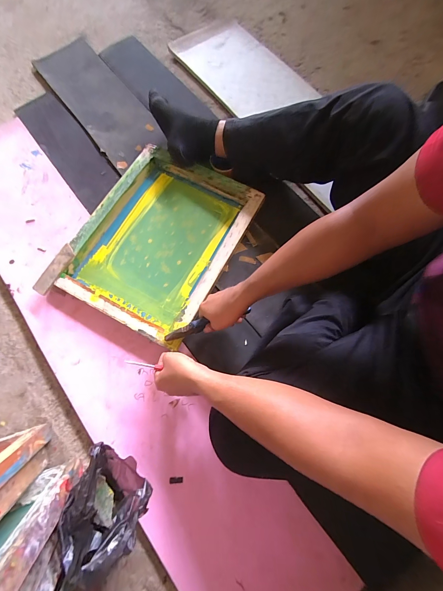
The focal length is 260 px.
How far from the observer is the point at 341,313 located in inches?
21.52

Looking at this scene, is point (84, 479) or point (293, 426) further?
point (84, 479)

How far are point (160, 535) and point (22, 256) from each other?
0.699 m

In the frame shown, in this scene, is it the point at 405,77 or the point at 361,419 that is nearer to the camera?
the point at 361,419

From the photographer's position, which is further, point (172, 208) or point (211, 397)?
point (172, 208)

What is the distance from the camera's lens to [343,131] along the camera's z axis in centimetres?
50.7

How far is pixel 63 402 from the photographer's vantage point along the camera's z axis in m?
0.598

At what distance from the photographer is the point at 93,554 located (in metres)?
0.370

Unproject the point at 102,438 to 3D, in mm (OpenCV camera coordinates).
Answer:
(-249, 299, 550)

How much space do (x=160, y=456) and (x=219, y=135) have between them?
749mm

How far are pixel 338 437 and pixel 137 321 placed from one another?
45.0 cm

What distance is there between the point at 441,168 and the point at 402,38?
1.024 metres

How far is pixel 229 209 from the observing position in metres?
0.717

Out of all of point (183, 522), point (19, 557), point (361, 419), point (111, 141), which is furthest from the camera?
point (111, 141)

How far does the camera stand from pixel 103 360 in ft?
1.981

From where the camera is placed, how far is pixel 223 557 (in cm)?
47.7

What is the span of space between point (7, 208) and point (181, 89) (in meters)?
0.634

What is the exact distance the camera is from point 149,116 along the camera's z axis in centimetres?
79.1

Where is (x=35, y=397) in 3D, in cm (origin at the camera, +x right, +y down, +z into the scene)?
(-42.3, 23.2, 59.4)

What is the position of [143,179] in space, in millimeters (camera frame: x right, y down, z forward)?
(-219, -324, 732)

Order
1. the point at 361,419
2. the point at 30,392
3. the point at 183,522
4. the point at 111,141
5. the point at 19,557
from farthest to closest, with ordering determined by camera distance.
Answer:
1. the point at 111,141
2. the point at 30,392
3. the point at 183,522
4. the point at 19,557
5. the point at 361,419

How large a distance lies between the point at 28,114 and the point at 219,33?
2.261 feet

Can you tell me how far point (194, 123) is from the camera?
2.159 feet
